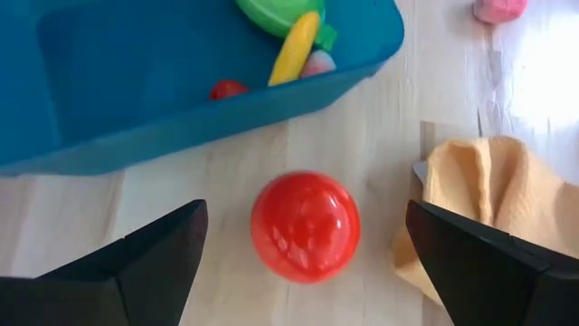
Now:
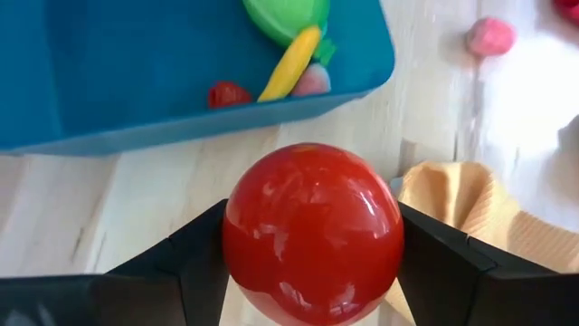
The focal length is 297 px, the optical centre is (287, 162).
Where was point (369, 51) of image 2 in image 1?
[374, 25]
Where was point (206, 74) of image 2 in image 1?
[206, 77]
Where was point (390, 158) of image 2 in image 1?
[410, 141]
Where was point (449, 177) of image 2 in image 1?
[479, 153]
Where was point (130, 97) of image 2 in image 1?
[130, 109]
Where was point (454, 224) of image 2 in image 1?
[492, 203]
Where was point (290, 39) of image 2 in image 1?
[289, 27]
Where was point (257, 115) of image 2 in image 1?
[262, 106]
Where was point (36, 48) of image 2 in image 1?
[31, 70]
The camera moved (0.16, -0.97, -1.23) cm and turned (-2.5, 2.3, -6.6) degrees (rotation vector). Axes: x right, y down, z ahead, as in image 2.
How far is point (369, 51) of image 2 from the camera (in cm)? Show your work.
Same point in image 1: (374, 25)
Lens distortion: small
Without the rotation = (374, 25) rotated by (2.5, -2.3, 6.6) degrees = (379, 21)
Parallax in y = 21 − 51 = -30 px
Pixels from centre = 21 − 162 = -141 px
Depth = (focal length × move down − pixels from centre × move ahead) ÷ parallax = (297 × (-0.97) − (-141) × (-1.23)) ÷ (-30) = (-288.09 − 173.43) ÷ (-30) = -461.52 ÷ (-30) = 15.4 cm
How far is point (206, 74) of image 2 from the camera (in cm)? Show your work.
Same point in image 1: (206, 77)
Lens distortion: small
Without the rotation = (206, 77) rotated by (2.5, -2.3, 6.6) degrees = (203, 52)
Parallax in y = 52 − 74 = -22 px
Pixels from centre = 52 − 162 = -110 px
Depth = (focal length × move down − pixels from centre × move ahead) ÷ parallax = (297 × (-0.97) − (-110) × (-1.23)) ÷ (-22) = (-288.09 − 135.3) ÷ (-22) = -423.39 ÷ (-22) = 19.2 cm
